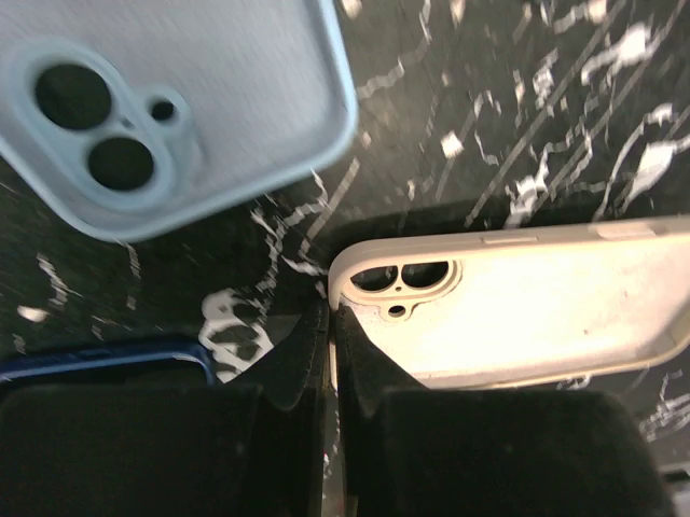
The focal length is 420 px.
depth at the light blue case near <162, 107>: 98 millimeters
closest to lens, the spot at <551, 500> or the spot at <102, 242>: The spot at <551, 500>
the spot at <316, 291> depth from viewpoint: 148 millimeters
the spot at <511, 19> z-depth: 105 millimeters
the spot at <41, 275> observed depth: 121 millimeters
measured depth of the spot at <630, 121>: 132 millimeters
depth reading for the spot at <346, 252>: 134 millimeters
